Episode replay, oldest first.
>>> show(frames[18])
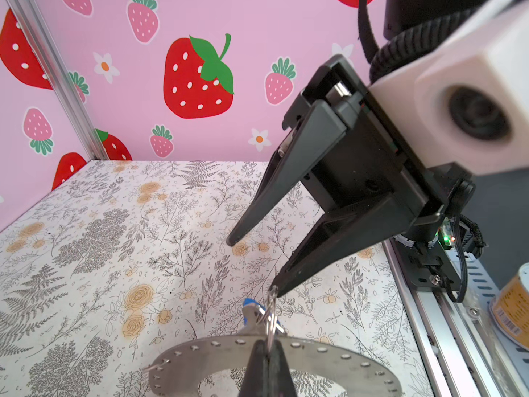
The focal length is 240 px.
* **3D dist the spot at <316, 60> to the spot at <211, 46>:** 234 mm
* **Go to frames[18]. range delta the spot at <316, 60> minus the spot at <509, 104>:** 487 mm
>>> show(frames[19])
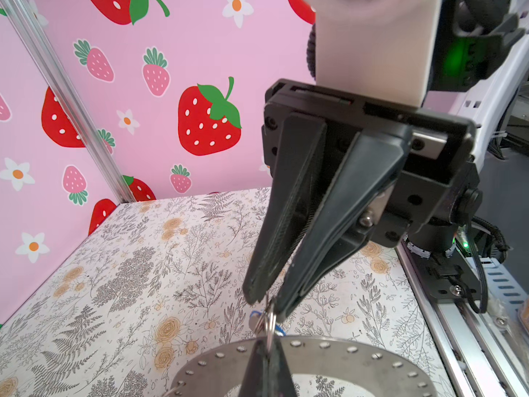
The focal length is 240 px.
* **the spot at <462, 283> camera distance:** 318 mm
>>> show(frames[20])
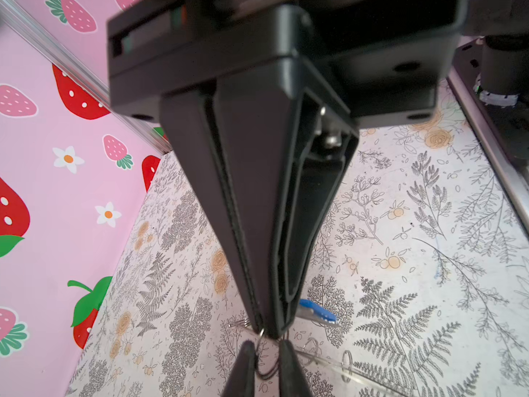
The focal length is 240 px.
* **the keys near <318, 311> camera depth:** 271 mm
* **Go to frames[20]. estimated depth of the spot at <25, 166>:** 526 mm
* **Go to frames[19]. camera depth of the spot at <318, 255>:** 91 mm
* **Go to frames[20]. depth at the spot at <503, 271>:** 204 mm
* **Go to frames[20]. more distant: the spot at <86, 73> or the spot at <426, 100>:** the spot at <86, 73>
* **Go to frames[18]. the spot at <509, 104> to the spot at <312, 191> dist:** 123 mm
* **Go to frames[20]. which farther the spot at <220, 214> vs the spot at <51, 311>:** the spot at <51, 311>
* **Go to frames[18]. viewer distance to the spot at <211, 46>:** 555 mm
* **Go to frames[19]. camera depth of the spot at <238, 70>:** 576 mm
